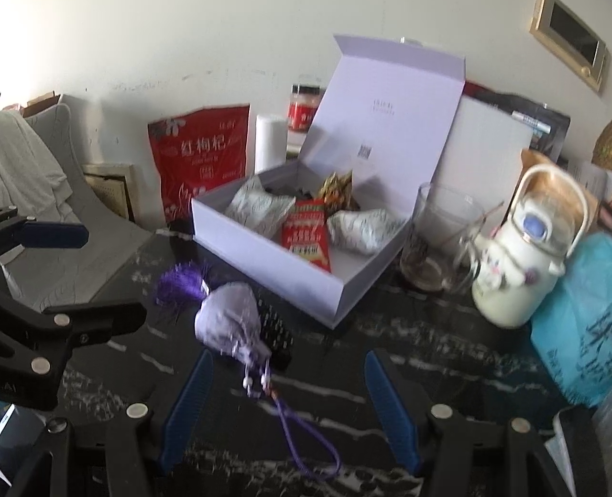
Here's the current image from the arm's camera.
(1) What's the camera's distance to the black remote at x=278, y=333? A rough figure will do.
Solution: 25 centimeters
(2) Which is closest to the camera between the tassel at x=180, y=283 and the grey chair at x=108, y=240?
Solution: the tassel
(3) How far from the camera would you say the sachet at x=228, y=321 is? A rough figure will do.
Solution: 23 centimeters
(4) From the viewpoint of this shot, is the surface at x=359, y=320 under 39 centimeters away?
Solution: yes
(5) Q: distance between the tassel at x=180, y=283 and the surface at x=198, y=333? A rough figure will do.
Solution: 9 centimeters
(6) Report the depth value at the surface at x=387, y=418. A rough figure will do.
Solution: 8 centimeters
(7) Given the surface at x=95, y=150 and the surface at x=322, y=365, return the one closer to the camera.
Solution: the surface at x=322, y=365
